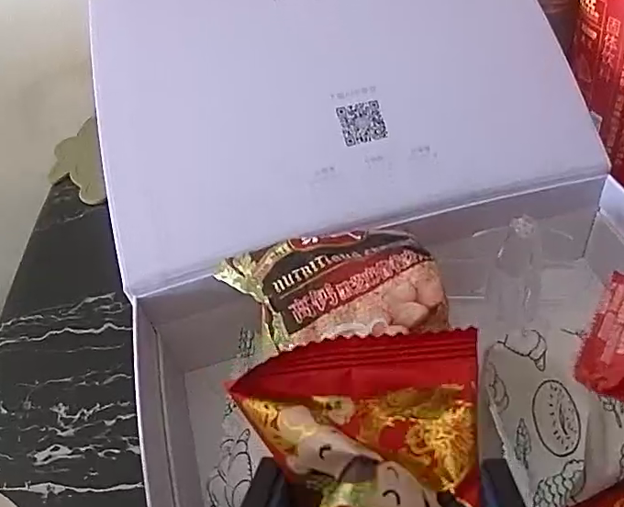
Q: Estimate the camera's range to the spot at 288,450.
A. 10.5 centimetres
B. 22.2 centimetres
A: A
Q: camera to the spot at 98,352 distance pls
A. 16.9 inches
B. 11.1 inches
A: B
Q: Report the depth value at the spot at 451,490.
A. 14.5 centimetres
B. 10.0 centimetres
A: B
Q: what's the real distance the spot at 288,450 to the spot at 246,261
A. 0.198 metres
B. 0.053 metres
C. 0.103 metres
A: C
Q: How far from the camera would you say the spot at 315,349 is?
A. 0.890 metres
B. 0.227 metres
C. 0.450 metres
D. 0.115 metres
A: D
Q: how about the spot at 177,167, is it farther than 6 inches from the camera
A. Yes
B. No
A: A
